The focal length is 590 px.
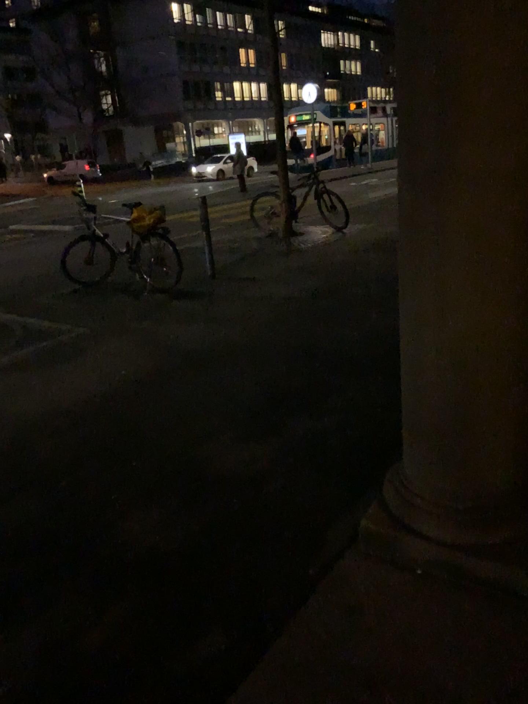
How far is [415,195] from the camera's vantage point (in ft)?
5.52

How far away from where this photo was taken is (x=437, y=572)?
1.91 metres

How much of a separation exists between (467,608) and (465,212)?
1.18 m

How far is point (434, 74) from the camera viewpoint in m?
1.53

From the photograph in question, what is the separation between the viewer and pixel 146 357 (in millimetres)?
4387

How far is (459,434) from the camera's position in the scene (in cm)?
185

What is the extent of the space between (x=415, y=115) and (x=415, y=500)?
1221mm

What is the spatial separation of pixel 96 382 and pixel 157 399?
0.61 m

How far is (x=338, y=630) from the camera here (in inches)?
69.5

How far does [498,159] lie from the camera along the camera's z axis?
1.56m

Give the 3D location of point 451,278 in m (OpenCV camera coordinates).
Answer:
(0.54, -0.19, 1.69)

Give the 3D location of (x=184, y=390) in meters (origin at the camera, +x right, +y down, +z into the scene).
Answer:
(-0.50, 0.29, 3.72)

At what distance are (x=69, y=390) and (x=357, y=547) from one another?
248 cm

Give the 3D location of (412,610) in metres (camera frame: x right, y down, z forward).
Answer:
(0.46, 0.82, 1.80)

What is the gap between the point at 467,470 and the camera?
1885 mm

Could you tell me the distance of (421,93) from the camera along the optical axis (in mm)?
1571
